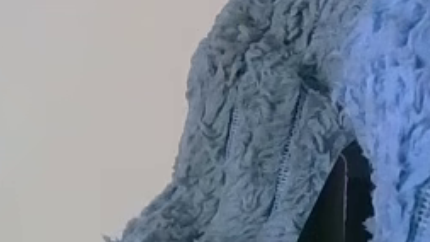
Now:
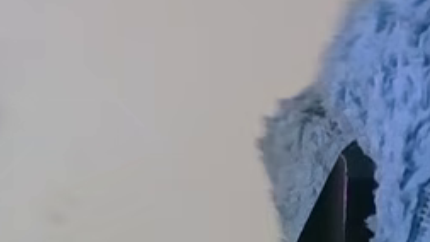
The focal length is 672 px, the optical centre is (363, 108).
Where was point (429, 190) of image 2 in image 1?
moved
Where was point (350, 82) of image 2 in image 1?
moved
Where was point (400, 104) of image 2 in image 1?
moved
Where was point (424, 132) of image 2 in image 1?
moved
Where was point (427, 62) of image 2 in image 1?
moved
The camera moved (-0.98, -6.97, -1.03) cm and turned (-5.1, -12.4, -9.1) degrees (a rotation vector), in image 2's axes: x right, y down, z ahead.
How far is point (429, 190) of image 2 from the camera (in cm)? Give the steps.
Match in image 1: it moved, so can't triangulate
Depth ≈ 7.8 cm
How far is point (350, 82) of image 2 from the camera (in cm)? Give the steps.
Match in image 1: it moved, so can't triangulate
Depth ≈ 9.9 cm
